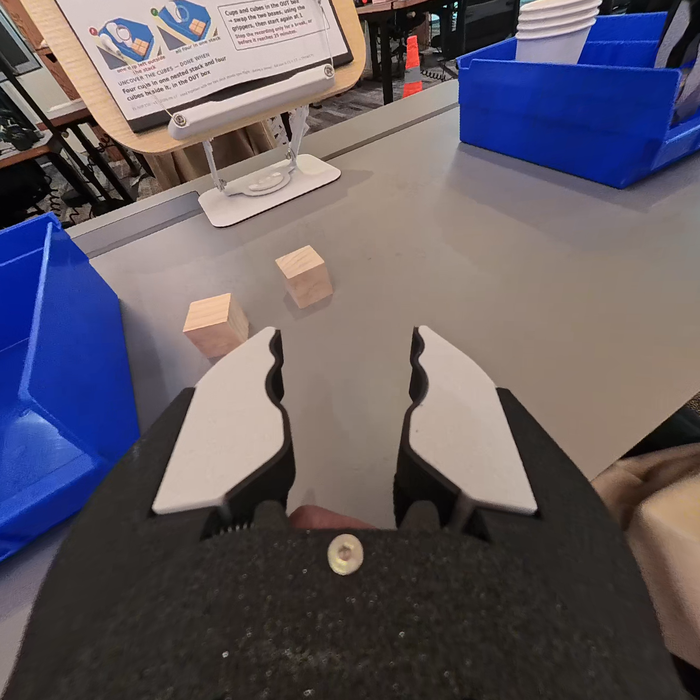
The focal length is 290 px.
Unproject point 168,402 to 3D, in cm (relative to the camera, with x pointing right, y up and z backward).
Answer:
(-15.6, -4.5, -25.3)

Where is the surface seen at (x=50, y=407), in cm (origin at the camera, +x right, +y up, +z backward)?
(-15.1, -2.9, -14.8)

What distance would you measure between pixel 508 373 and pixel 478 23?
10.526 ft

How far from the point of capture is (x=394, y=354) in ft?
0.795

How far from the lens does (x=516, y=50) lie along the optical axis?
43.7 cm

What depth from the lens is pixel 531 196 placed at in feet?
1.149

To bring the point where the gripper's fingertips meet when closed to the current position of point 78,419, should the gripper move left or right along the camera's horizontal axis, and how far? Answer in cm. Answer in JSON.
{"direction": "left", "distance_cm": 15.1}

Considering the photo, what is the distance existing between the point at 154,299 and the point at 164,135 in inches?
7.32

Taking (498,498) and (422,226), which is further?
(422,226)

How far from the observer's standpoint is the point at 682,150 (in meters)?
0.301

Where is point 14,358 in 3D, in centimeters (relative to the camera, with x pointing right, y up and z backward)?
(-37.1, -0.9, -32.4)

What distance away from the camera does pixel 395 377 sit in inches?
8.97

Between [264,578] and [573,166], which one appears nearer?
[264,578]

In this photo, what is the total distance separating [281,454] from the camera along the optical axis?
7.0 centimetres

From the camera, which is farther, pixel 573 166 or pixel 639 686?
pixel 573 166

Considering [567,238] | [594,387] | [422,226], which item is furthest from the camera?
[422,226]

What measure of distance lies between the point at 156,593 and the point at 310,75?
0.481 meters

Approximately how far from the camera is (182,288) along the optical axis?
1.180 ft

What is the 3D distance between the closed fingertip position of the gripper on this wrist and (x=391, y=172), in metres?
0.423

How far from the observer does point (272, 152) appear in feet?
2.029

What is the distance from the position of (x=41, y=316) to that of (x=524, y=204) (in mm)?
451

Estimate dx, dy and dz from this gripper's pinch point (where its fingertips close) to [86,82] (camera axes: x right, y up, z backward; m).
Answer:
(-0.271, 0.266, -0.159)

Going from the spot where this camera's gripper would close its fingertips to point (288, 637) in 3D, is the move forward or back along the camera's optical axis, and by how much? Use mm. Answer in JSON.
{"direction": "back", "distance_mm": 103}

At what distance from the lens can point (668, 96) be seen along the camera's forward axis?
0.840 ft

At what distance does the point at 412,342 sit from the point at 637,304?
0.230m

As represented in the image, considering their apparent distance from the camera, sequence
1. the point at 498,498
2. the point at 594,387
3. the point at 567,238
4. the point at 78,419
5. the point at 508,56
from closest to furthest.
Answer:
the point at 498,498
the point at 78,419
the point at 594,387
the point at 567,238
the point at 508,56
